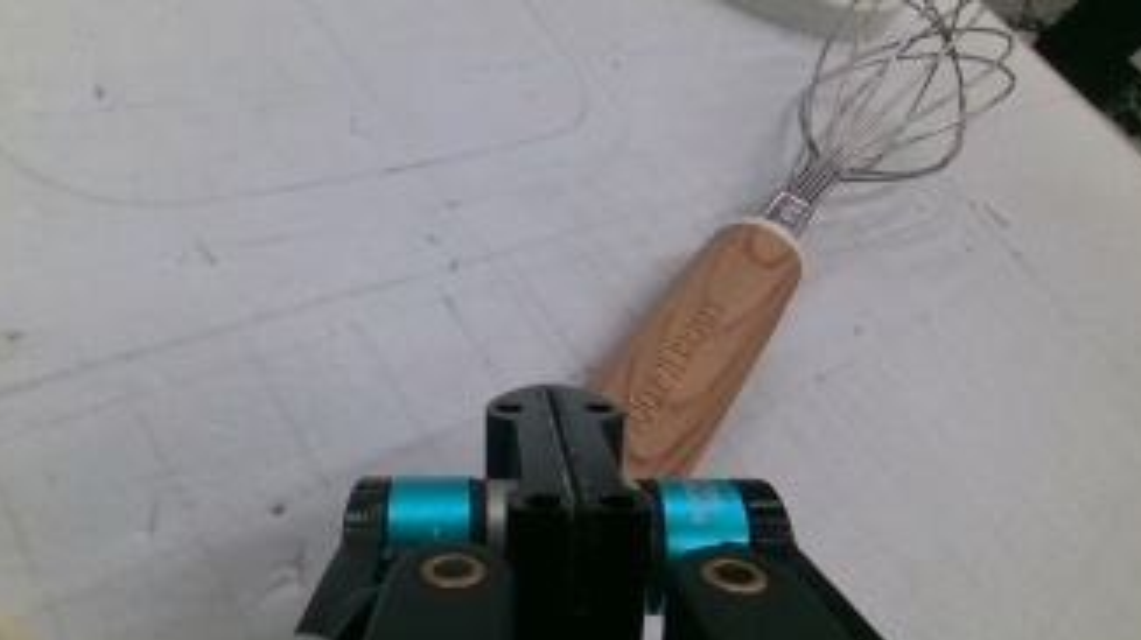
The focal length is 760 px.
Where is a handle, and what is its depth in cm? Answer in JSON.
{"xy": [673, 372], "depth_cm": 12.9}
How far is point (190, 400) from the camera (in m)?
0.113
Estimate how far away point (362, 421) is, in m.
0.123
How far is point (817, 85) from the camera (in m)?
0.256
